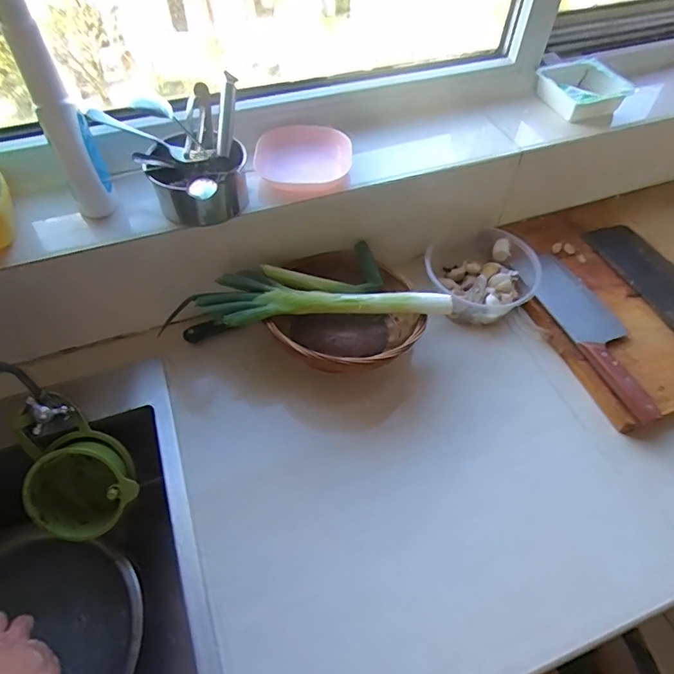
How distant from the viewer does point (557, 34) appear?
2.703ft

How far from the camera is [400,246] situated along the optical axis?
0.766 meters

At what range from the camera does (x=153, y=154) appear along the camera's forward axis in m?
0.595

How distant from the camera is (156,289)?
0.715 metres

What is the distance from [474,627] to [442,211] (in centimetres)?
55.1

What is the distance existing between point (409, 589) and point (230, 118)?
0.594m

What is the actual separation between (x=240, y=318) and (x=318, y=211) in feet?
0.598

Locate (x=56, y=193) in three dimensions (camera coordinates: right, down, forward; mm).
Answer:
(-375, -191, 650)

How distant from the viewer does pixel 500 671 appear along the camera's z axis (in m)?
0.474

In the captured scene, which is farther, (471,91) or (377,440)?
(471,91)

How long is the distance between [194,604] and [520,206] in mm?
729

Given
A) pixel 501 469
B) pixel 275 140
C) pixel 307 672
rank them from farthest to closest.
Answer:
pixel 275 140
pixel 501 469
pixel 307 672

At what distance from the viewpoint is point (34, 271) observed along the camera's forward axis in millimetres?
600

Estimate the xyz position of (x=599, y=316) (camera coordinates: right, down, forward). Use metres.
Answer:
(0.381, -0.030, 0.704)

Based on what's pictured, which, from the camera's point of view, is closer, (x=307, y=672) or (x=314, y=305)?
(x=307, y=672)

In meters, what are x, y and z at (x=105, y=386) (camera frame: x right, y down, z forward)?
(-0.318, 0.068, 0.667)

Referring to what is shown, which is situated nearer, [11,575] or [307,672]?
[307,672]

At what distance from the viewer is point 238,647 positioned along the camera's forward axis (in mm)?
482

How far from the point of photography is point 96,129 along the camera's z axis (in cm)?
61.6

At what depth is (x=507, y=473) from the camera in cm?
59.1

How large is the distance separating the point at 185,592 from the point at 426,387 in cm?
38.0

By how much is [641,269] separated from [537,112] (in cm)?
31.2

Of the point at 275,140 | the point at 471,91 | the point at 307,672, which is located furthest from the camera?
the point at 471,91
